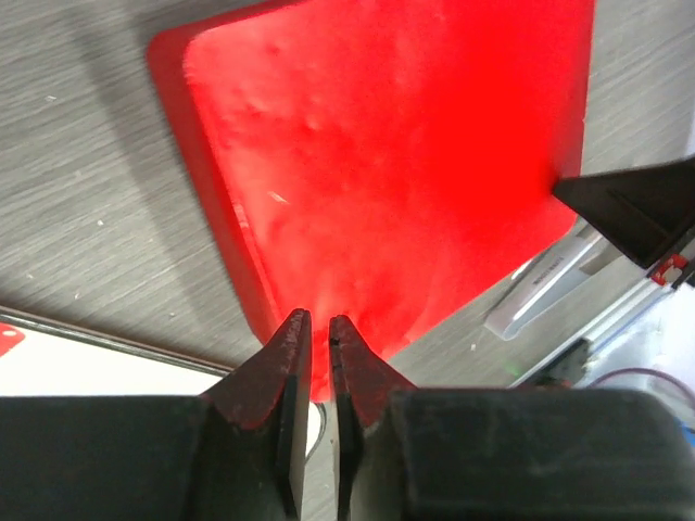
Compare the depth of the spot at pixel (x=71, y=175) and the spot at pixel (x=389, y=270); which is closer to the camera?
Answer: spot at pixel (x=71, y=175)
How far is the spot at pixel (x=647, y=228) from me, looking through this camera in cm? Round it. Digits only.
Answer: 29
Quick check: how far is the spot at pixel (x=323, y=85) from the spot at pixel (x=566, y=76) in cm? Round it. Digits only.
Answer: 17
What's the depth to the spot at pixel (x=620, y=244) in cm? Round it. Digits only.
Answer: 30
